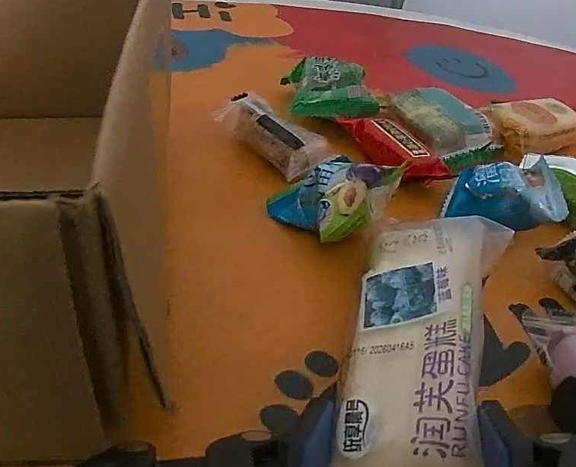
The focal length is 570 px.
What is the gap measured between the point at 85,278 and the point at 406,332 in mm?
95

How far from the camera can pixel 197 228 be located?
241 mm

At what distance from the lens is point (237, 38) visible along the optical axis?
41.1 cm

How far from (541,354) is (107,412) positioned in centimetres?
16.6

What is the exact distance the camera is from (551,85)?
1.524 ft

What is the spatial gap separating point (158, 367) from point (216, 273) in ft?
0.292

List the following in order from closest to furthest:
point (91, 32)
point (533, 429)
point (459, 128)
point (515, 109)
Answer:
1. point (533, 429)
2. point (91, 32)
3. point (459, 128)
4. point (515, 109)

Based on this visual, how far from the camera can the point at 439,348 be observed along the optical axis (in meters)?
0.149

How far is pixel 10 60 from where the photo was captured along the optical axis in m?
0.255

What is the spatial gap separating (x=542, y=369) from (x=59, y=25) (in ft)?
0.891

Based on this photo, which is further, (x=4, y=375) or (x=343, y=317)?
(x=343, y=317)

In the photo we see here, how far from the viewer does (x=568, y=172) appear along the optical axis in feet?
0.909

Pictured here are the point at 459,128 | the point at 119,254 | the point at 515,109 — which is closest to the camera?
the point at 119,254

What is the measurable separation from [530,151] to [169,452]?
27.9 centimetres

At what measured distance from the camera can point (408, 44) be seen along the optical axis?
0.462 metres

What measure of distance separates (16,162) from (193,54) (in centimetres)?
17.1

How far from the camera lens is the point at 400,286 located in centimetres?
17.3

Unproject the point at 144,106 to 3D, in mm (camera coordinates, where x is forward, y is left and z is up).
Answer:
(147, 40, 34)

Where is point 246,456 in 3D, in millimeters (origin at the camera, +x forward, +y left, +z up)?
(93, 8, -38)

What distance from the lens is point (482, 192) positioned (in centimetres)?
25.9

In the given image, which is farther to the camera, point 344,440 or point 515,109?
point 515,109

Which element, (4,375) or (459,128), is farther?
(459,128)

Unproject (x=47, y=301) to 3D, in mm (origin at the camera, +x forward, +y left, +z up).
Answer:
(96, 44, -11)
